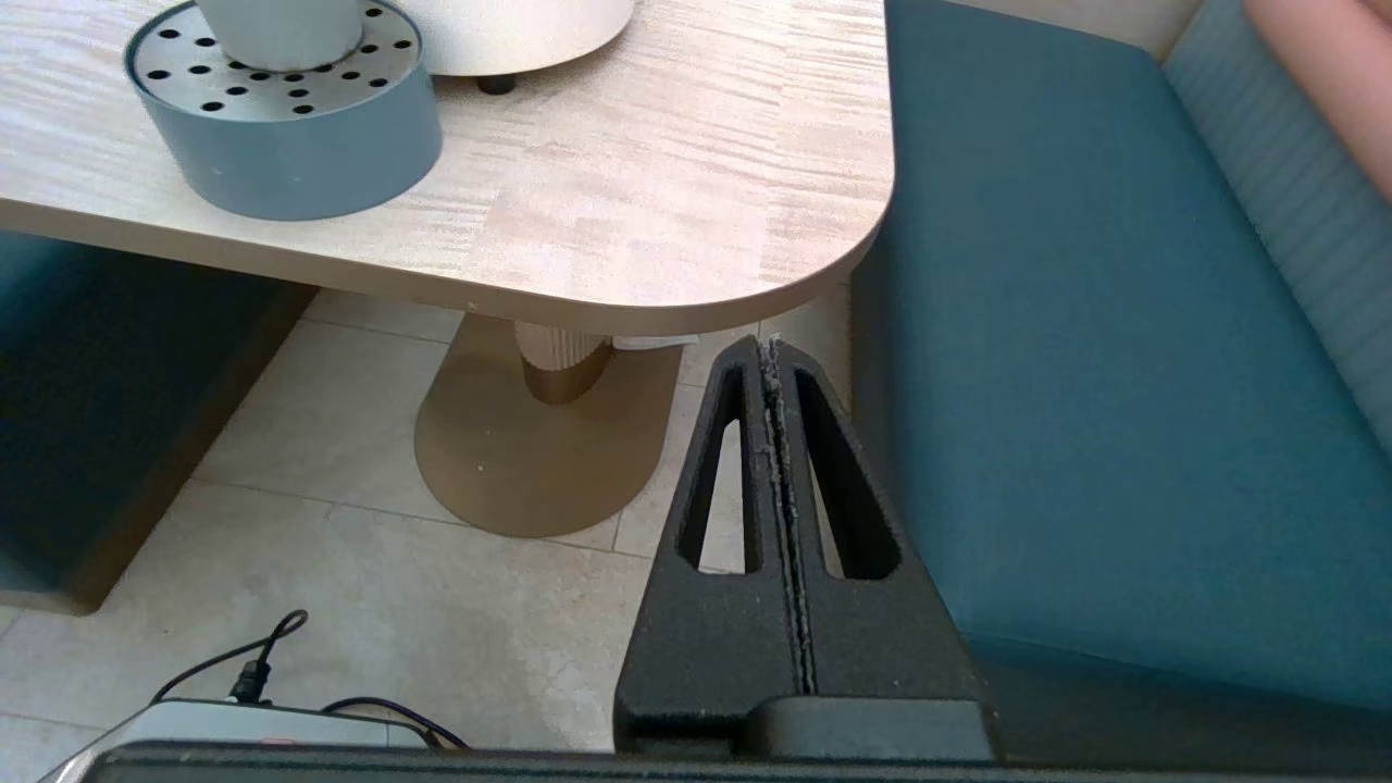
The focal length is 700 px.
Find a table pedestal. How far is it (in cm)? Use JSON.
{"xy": [534, 465], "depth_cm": 106.6}
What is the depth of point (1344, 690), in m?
0.547
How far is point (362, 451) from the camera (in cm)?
105.9
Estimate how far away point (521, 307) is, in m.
0.314
